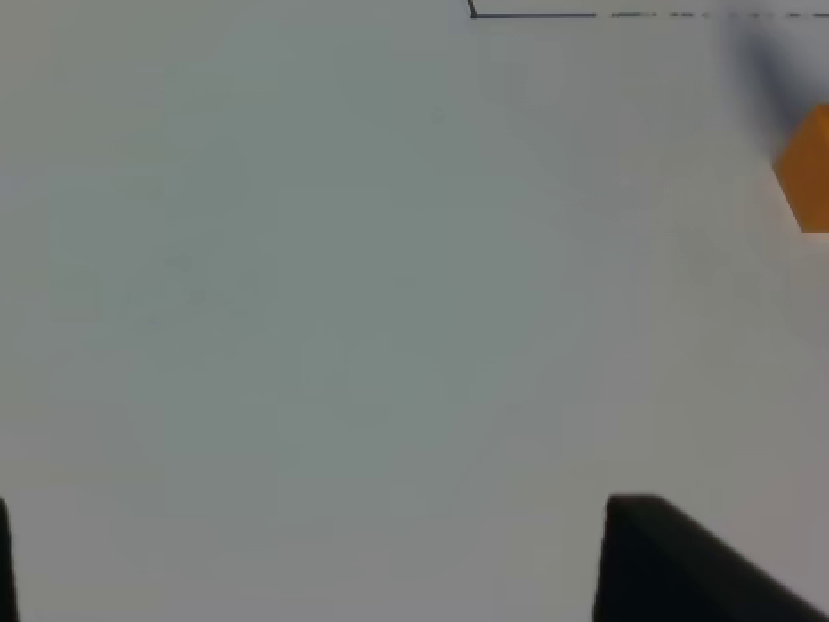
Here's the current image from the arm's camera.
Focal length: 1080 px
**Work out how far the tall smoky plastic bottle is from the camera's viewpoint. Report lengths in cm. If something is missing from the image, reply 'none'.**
none

